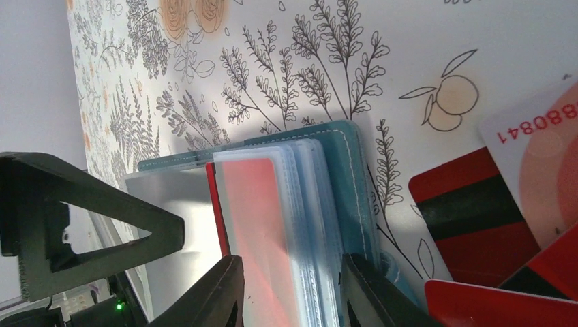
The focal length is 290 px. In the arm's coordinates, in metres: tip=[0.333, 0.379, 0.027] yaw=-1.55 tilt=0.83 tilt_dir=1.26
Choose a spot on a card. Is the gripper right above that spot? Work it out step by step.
Card: at (530, 132)
Spot straight below the gripper: (301, 267)
Error right in the image ≈ 0.053 m
Error up in the image ≈ 0.047 m
Image right, in the arm's axes = (cos(yaw), sin(yaw)) = (cos(-1.55), sin(-1.55)) = (0.021, -1.000)
Image up, in the arm's axes = (-sin(yaw), cos(yaw)) = (1.000, 0.021)
Move = error right × image right + error up × image up = 0.053 × (0.021, -1.000) + 0.047 × (1.000, 0.021) = (0.048, -0.052) m
New position = tip + move = (0.333, 0.379) + (0.048, -0.052) = (0.381, 0.327) m
Distance to move = √(0.048² + (-0.052)²) = 0.071 m
Lined up (within 0.02 m)? 0.071 ≥ 0.02, so no
